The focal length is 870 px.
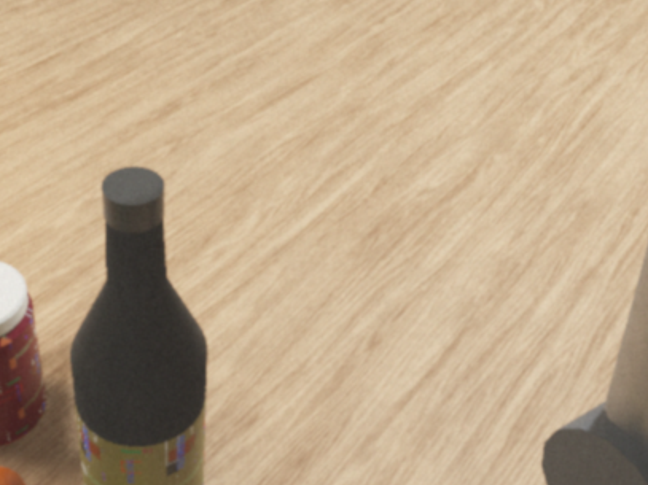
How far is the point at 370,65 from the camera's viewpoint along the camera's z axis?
1.120 m

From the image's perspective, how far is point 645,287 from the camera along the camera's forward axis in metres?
0.451

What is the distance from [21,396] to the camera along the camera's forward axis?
61.4 cm

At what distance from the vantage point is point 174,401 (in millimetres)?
463

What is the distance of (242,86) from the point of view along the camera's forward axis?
1.053 m
